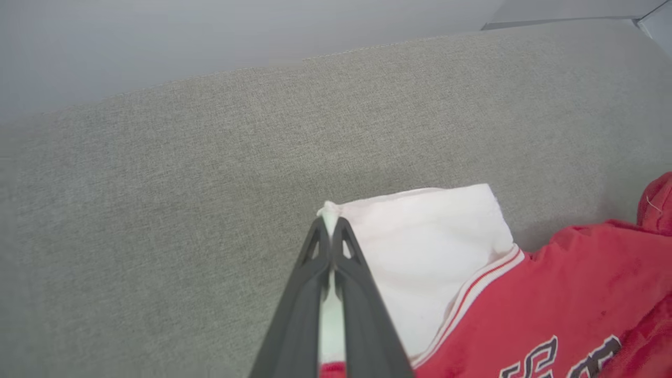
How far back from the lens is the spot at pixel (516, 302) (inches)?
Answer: ~8 in
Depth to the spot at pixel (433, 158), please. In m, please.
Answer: ~0.23 m
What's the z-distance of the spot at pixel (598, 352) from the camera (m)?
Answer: ~0.22 m
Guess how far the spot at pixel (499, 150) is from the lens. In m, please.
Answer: ~0.25 m
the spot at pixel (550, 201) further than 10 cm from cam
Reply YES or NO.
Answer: YES
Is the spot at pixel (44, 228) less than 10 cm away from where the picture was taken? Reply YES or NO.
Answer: NO
